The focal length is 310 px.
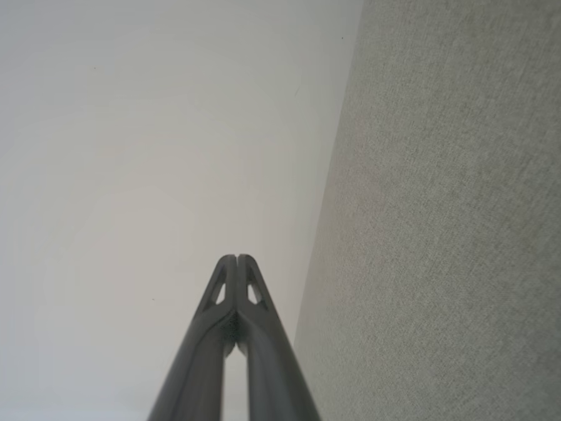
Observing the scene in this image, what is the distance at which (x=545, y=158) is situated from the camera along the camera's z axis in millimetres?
136

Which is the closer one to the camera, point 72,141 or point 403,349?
point 403,349

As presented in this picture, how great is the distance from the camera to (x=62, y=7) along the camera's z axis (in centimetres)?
38.7

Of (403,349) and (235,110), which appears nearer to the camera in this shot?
(403,349)

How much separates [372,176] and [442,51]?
0.10 meters

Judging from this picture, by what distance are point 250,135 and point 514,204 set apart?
435mm

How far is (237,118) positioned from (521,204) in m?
0.44

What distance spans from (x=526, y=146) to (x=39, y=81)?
577mm

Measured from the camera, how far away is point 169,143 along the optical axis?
51.2 centimetres

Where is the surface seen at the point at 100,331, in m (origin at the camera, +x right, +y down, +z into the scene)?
(-0.397, 0.269, 0.637)

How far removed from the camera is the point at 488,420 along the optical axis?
16.0 cm

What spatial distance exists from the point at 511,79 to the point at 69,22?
1.702 ft

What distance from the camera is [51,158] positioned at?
0.48 meters

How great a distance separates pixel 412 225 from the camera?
217 millimetres

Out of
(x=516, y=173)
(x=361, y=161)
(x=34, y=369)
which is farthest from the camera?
(x=34, y=369)

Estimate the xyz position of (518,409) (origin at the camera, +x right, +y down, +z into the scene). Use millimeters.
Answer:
(103, 87, 146)

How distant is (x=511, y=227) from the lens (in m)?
0.15

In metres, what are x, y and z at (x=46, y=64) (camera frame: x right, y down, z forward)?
(-0.352, -0.222, 0.415)

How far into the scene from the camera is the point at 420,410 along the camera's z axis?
208 mm

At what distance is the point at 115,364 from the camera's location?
68.4 cm

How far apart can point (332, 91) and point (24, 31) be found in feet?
1.59

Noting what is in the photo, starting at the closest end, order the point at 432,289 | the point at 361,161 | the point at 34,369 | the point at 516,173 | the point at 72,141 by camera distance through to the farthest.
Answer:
the point at 516,173
the point at 432,289
the point at 361,161
the point at 72,141
the point at 34,369

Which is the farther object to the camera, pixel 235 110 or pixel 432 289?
pixel 235 110
